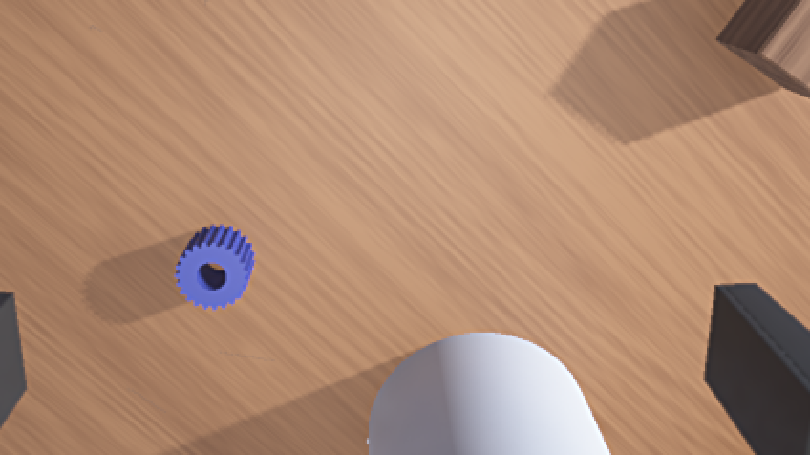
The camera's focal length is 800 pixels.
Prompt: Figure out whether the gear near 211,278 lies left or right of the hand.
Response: Left

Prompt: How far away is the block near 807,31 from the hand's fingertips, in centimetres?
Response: 20.1 centimetres

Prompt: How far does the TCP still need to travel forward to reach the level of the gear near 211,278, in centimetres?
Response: 16.4 centimetres

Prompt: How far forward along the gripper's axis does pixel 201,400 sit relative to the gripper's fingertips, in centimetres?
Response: 17.0 centimetres

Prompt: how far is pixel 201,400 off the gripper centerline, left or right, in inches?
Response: 2.6 inches to the left

